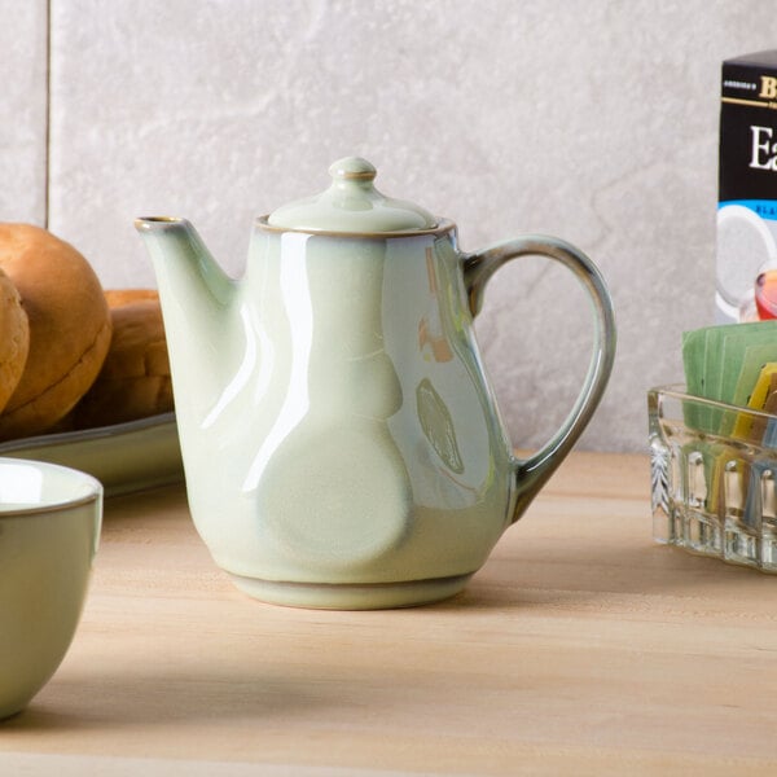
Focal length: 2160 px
> Does the bread roll seen at (130, 364) appear closer to the camera than the teapot base in this picture? Write 1 for yes and 0 for no.
0
> Please tell me the depth of the teapot handle as seen from the camera. I need it in inches.
30.1 inches.
> Tell me how far into the scene the point at (681, 180) sits, measured from the camera. I need it in inches.
39.5 inches.
> Between the teapot base seen at (352, 593) and the teapot handle seen at (598, 356), how far is it? I need it in inches.
4.8 inches.
